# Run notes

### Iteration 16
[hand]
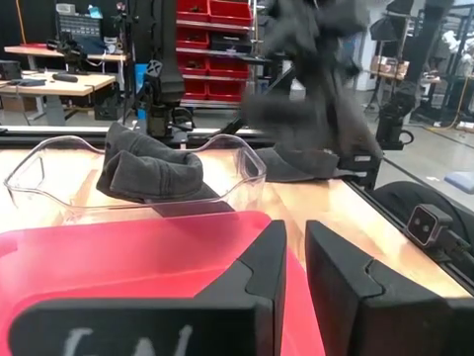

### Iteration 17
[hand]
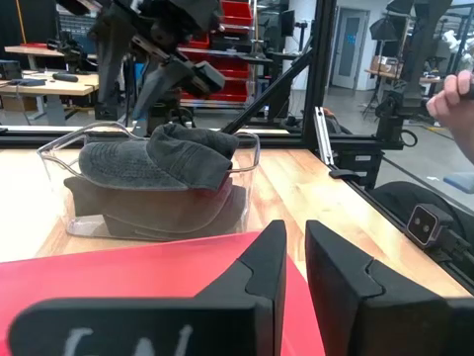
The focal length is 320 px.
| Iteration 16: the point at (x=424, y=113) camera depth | 3951 mm |
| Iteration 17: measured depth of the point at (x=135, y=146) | 408 mm |
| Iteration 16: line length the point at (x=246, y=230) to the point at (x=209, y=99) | 3666 mm |
